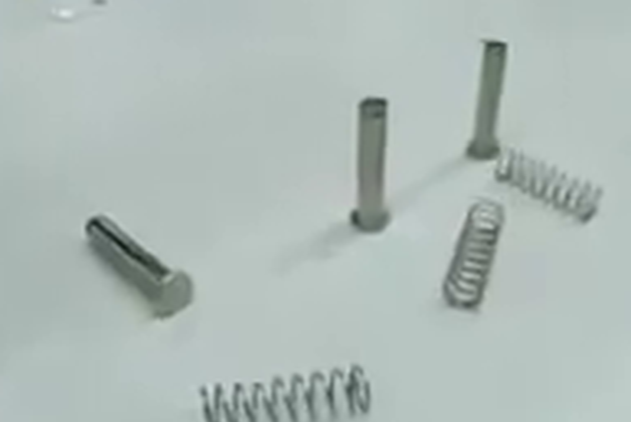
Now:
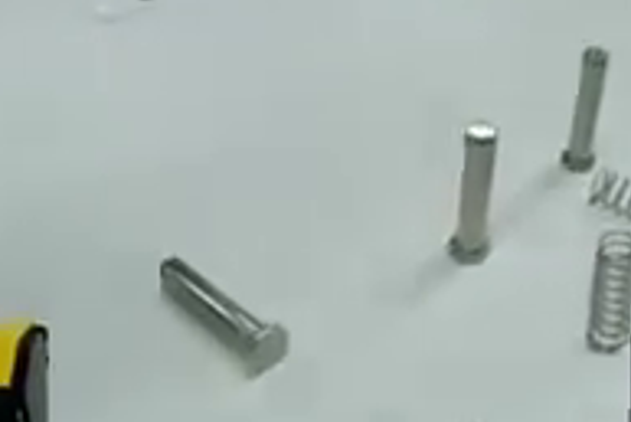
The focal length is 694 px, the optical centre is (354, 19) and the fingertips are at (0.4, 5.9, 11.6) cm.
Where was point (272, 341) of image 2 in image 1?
[178, 287]
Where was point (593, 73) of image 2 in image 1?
[493, 64]
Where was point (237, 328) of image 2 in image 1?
[147, 276]
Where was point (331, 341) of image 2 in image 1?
[233, 291]
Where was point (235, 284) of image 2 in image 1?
[149, 240]
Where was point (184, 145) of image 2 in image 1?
[121, 128]
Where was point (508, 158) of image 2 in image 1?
[409, 140]
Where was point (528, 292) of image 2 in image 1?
[419, 256]
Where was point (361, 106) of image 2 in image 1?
[286, 97]
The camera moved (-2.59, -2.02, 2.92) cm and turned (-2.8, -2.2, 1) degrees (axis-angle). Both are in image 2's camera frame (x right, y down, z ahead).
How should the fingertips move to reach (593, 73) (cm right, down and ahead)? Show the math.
Match in image 1: (493, 64)
Lens distortion: too large to triangulate
Estimated depth: about 28.7 cm
Right of the camera: about 10.3 cm
Down from the camera: about 2.4 cm
From the fingertips = (right, down, depth) - fingertips = (10.3, 2.4, 28.7) - (0.4, 5.9, 11.6) = (9.9, -3.5, 17.1) cm
Is that point where the fingertips would close? no
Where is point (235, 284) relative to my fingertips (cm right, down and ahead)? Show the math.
Match in image 1: (149, 240)
Lens distortion: large, but it has little effect on this depth
Corrected for the turn = (149, 240) rotated by (2.8, 2.2, -1) degrees = (184, 204)
Disparity in y = 204 - 284 = -80 px
Pixels from centre = 204 - 19 = 185 px
Depth = (focal length * move down - pixels from centre * move ahead) / disparity = (694 * (-2.02) - 185 * 2.92) / (-80) = (-1401.88 - 540.2) / (-80) = -1942.08 / (-80) = 24.3 cm
Right of the camera: about -4.4 cm
Down from the camera: about 9.9 cm
From the fingertips = (right, down, depth) - fingertips = (-4.4, 9.9, 24.3) - (0.4, 5.9, 11.6) = (-4.8, 4.0, 12.7) cm
Is that point where the fingertips would close? no
